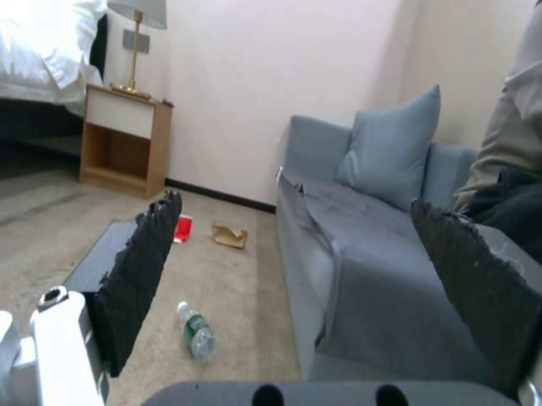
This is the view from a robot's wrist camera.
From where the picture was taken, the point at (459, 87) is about 5 feet away.
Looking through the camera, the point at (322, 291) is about 2 feet away.
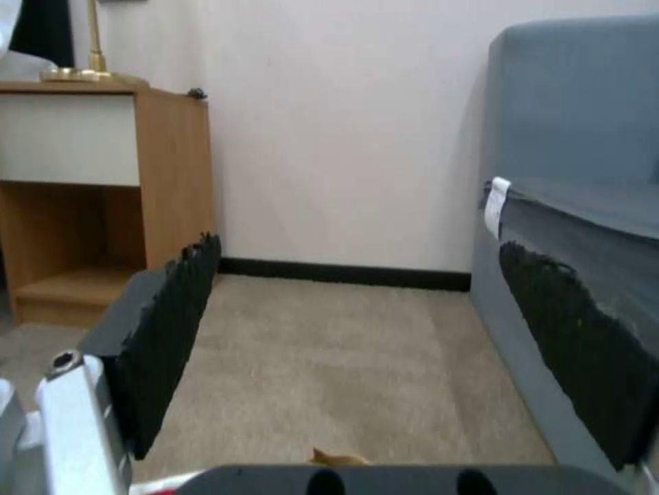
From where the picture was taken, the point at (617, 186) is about 2 feet away.
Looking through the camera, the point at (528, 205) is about 2 feet away.
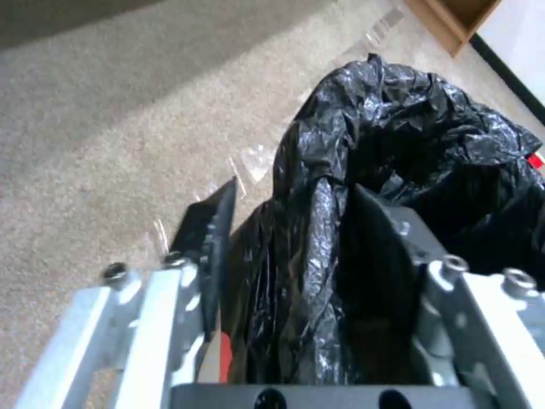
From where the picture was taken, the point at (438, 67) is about 3 feet away.
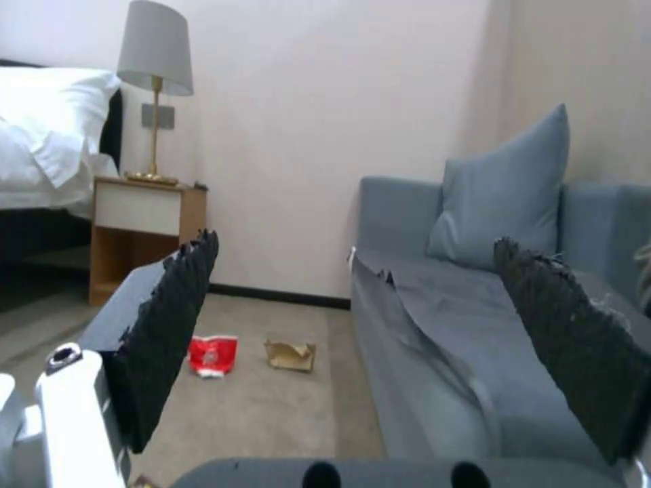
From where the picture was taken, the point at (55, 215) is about 4 feet away.
